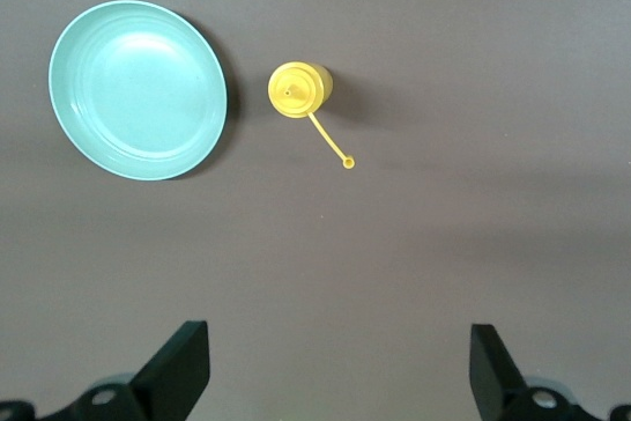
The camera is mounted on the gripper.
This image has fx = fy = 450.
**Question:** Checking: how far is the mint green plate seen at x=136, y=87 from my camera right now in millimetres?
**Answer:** 513 mm, roughly.

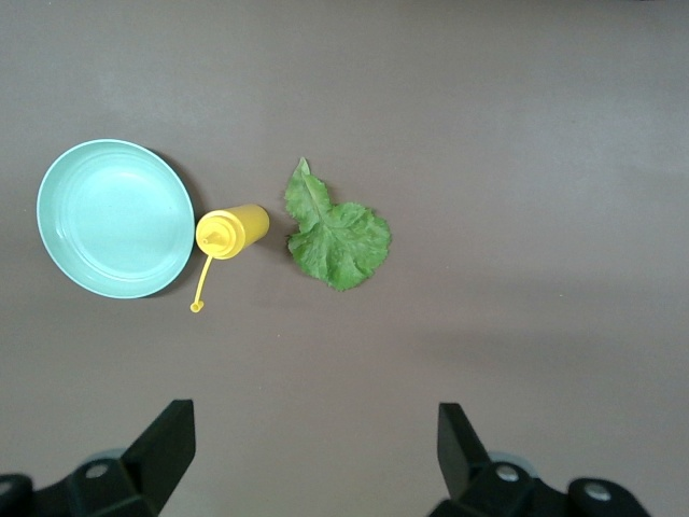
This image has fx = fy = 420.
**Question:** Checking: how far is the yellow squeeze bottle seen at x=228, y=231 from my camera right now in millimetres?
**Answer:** 390 mm, roughly.

